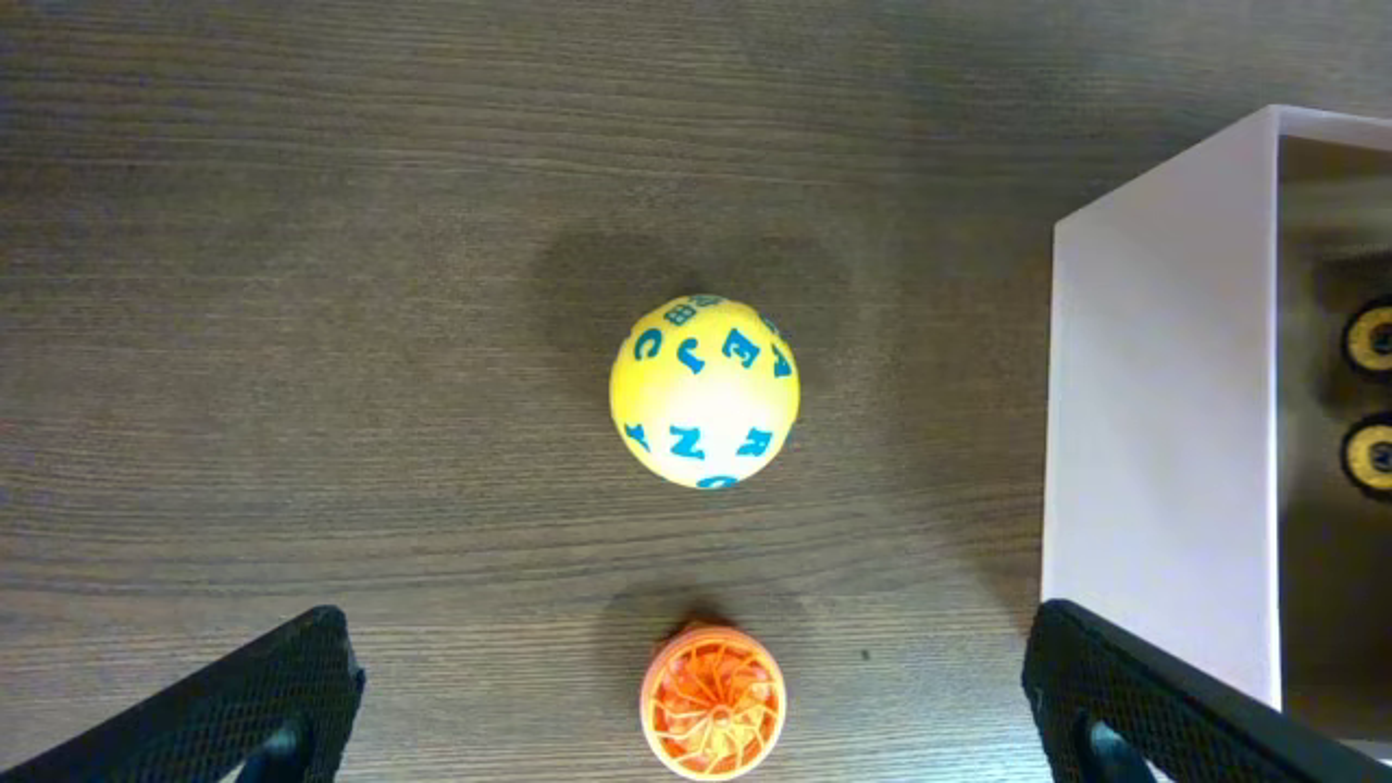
<question>vertically in the picture, does the orange disc @ column 712, row 703 go down or up to reach the yellow ball @ column 703, row 379?</question>
<answer>up</answer>
<question>Is the yellow ball @ column 703, row 379 too wide to go between the gripper's fingers at their full opening of 100 mm? Answer yes or no.</question>
<answer>no</answer>
